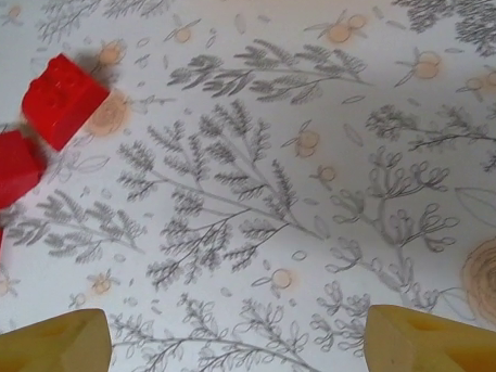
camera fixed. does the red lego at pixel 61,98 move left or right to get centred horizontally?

right

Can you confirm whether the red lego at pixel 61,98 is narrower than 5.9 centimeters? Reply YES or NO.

YES

